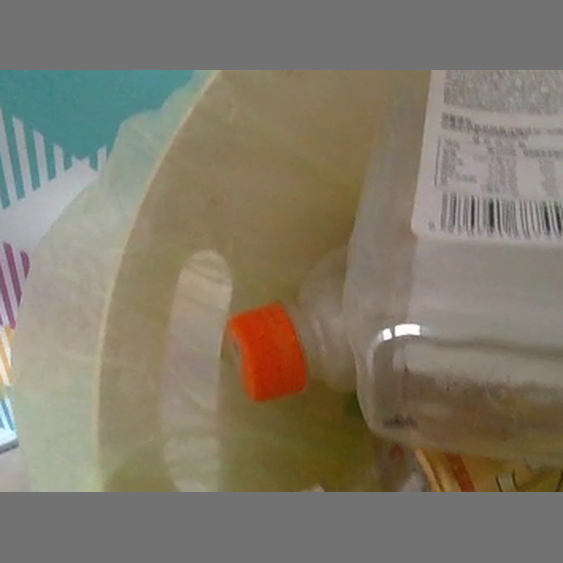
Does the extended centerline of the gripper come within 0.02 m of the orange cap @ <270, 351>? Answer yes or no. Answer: No
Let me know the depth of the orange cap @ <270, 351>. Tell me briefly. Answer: About 0.198 m from the camera.
